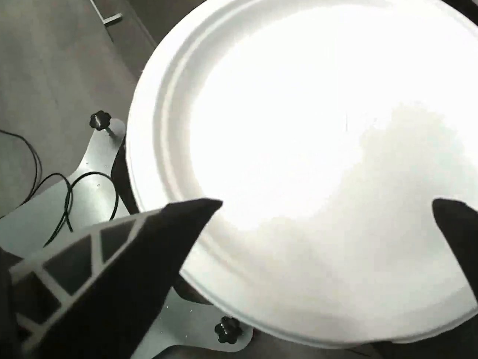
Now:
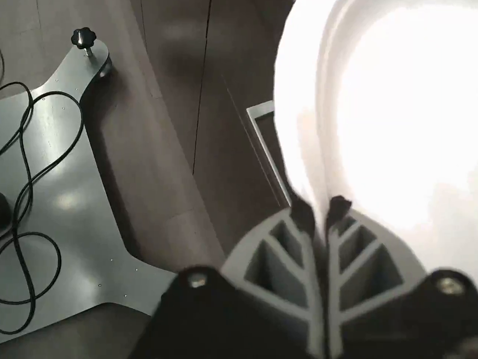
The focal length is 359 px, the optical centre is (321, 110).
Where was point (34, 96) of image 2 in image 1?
[71, 181]
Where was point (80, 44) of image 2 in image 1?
[99, 126]
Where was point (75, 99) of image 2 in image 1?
[106, 174]
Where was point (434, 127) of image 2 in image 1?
[276, 121]
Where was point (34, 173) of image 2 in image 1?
hidden
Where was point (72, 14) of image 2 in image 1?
[88, 103]
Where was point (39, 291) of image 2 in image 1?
hidden
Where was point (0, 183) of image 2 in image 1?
hidden
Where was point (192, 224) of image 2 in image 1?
hidden
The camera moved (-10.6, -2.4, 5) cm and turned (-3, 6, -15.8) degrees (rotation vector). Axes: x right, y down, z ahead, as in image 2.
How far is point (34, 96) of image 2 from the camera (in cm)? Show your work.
In image 1: (71, 181)
Lens distortion: too large to triangulate
Estimated depth ~ 80.0 cm
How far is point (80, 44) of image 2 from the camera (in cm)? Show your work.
In image 1: (99, 126)
Lens distortion: too large to triangulate
Estimated depth ~ 82.3 cm
